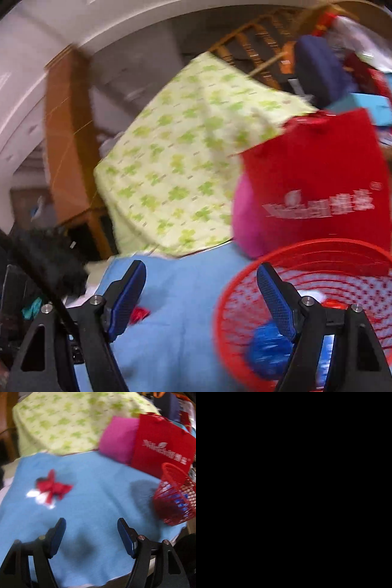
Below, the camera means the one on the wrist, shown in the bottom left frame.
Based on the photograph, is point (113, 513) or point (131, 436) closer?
point (113, 513)

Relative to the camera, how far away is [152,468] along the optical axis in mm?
422

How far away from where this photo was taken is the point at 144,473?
48.3 cm

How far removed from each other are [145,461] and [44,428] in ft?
3.147

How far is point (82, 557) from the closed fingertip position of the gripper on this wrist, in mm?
129

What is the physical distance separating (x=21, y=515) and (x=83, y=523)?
24.3cm

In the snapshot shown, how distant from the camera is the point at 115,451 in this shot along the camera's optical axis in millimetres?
554

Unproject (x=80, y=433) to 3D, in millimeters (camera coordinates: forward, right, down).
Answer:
(834, -167, -597)

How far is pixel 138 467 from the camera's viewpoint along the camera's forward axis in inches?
18.92

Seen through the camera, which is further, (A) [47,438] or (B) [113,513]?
(A) [47,438]

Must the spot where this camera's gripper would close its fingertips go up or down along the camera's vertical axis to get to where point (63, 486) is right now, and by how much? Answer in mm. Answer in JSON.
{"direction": "up", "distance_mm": 57}

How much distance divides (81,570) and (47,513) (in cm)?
20.8

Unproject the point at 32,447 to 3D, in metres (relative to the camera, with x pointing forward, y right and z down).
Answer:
(0.761, -0.709, -0.495)

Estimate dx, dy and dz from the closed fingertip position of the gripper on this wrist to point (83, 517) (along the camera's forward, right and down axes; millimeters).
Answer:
(138, -33, 39)

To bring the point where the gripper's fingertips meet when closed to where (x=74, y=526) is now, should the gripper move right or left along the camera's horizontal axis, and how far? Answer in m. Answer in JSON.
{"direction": "left", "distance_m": 0.056}

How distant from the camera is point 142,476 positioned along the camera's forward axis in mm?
455

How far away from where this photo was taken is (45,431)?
690 mm

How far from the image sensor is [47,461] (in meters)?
0.569

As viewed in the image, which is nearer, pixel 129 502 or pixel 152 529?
pixel 152 529

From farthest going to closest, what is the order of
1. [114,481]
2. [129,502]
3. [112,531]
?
[114,481]
[129,502]
[112,531]

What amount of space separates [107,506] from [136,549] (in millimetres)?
231

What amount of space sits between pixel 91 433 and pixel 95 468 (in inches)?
24.54

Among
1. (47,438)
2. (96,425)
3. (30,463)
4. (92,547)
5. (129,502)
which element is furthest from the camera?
(96,425)

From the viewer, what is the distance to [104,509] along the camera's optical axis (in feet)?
0.945

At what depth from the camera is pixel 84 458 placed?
24.87 inches

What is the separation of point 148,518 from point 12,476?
0.846m

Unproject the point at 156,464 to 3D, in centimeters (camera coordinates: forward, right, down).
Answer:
(39.2, 29.9, -13.2)
